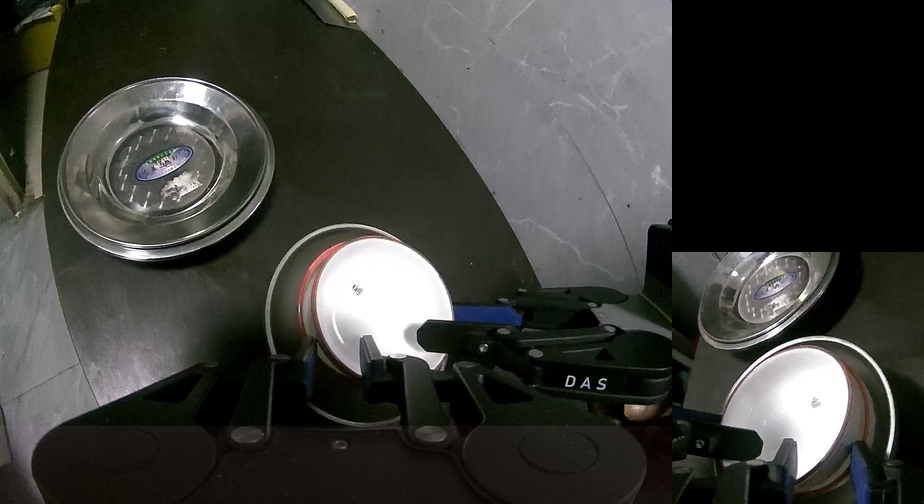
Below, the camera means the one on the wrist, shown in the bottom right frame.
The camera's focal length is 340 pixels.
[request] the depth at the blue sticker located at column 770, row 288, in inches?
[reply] 13.8
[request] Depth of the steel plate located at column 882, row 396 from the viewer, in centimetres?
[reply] 16.9
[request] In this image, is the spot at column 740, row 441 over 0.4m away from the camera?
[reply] no
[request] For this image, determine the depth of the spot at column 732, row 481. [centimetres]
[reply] 8.9
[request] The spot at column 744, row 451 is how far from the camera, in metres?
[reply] 0.185
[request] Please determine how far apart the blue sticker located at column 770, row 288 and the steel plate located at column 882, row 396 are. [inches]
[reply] 8.7
